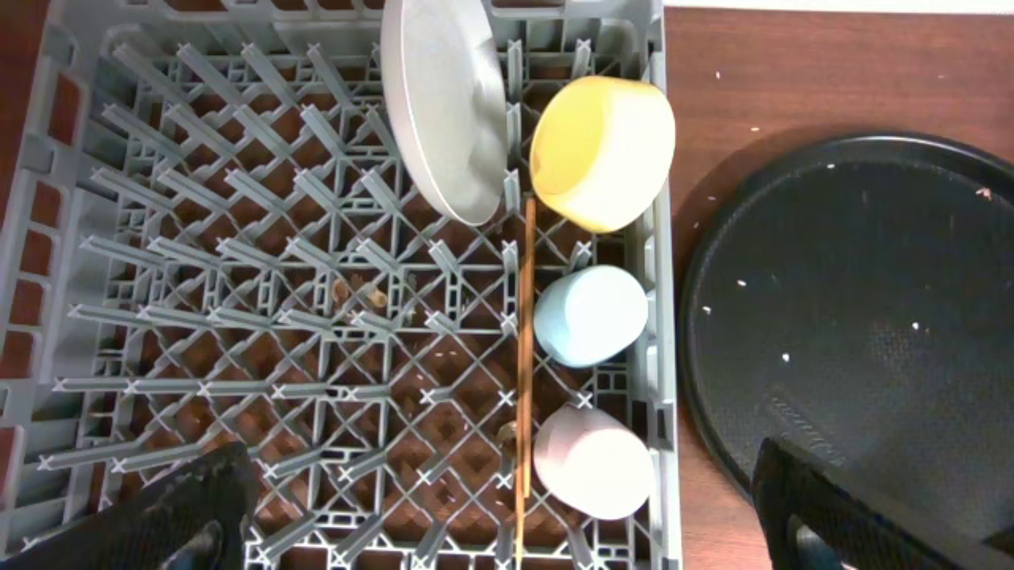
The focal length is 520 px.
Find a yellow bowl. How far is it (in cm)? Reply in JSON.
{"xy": [604, 141], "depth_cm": 34.7}
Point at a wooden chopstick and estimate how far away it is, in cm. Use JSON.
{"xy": [526, 342], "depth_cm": 42.3}
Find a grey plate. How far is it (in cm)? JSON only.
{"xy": [446, 97], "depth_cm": 39.6}
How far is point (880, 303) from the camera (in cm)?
43.5
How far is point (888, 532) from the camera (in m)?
0.063
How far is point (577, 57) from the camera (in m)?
0.407
